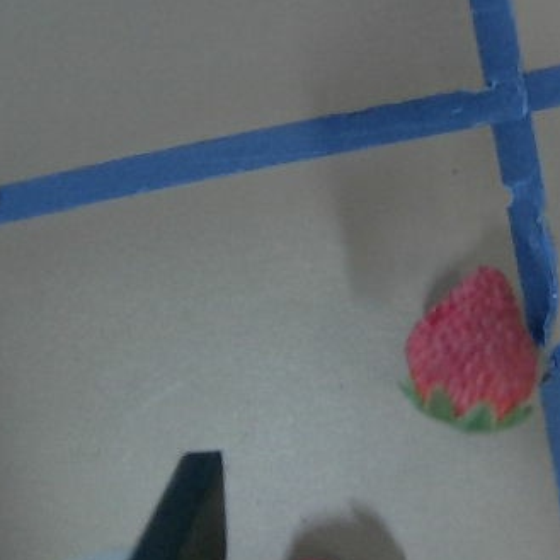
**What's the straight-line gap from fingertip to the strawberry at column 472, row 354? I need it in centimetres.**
3.9 centimetres.

